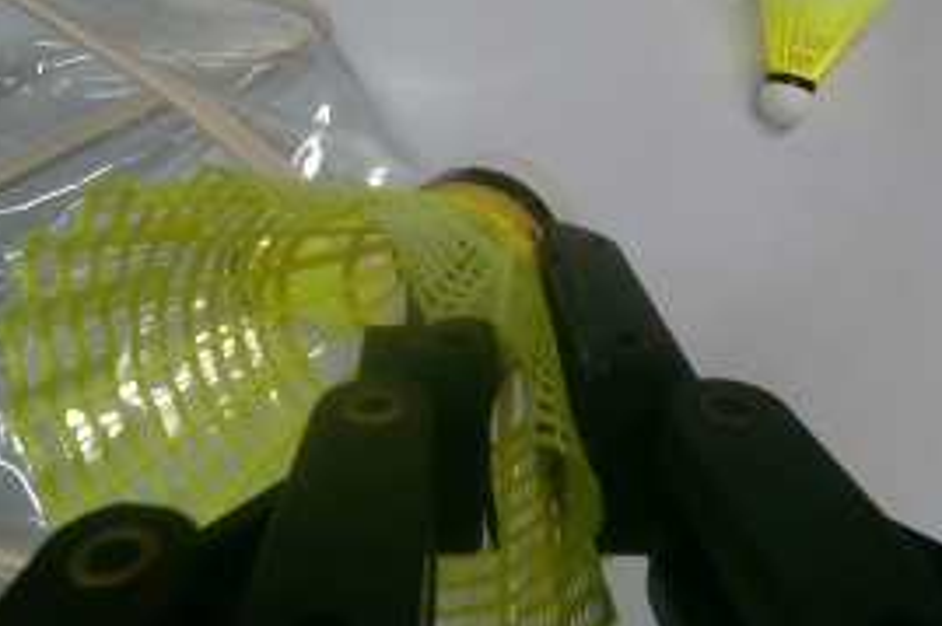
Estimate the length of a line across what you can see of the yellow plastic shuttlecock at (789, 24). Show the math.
Physical size ≈ 4.7 cm
Edges: (761, 4), (836, 56)
Size in the image = √((836 - 761)² + (56 - 4)²) = 91 px
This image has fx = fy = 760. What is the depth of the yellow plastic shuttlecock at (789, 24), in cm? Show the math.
Depth = focal length × physical size / size in the image = 760 × 4.7 / 91 = 39.3 cm
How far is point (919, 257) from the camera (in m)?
0.407
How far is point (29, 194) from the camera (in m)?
0.336
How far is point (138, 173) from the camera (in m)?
0.347
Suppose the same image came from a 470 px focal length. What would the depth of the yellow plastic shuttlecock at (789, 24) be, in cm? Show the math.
Depth = focal length × physical size / size in the image = 470 × 4.7 / 91 = 24.3 cm
